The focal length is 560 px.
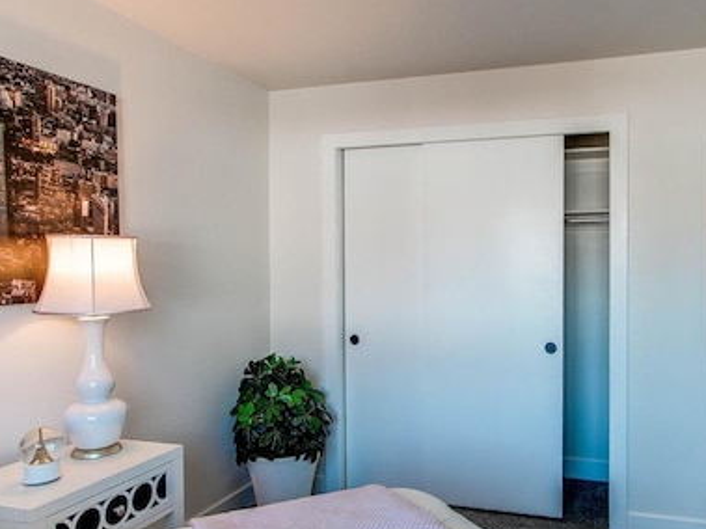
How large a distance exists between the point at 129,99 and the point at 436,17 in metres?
1.33

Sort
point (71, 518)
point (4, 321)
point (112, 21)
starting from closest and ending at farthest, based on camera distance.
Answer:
point (71, 518) < point (4, 321) < point (112, 21)

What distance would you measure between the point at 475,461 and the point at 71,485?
1.98 metres

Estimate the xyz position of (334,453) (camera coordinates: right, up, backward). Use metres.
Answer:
(-0.09, -1.12, -3.29)

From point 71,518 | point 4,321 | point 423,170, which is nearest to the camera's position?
point 71,518

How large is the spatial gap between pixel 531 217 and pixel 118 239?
6.28 feet

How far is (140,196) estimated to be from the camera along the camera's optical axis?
8.49 feet

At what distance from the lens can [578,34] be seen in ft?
7.89

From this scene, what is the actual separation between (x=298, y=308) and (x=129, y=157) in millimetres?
1244

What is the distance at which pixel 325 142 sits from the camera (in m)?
3.31

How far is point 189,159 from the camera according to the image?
2844mm

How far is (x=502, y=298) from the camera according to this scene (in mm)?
2916

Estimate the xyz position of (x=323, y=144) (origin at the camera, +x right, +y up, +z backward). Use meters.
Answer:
(-0.15, 0.69, -3.32)

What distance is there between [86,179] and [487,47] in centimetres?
180

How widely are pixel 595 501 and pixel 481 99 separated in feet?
7.73

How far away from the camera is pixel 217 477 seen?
3.01 meters

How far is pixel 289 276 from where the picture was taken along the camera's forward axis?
11.1 ft

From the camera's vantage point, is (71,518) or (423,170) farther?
(423,170)

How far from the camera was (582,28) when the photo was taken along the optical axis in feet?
7.70

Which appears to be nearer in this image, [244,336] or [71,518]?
[71,518]

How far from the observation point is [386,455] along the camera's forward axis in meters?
3.19

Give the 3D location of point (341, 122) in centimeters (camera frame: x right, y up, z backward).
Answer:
(-4, 81, -328)

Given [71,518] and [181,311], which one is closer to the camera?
[71,518]
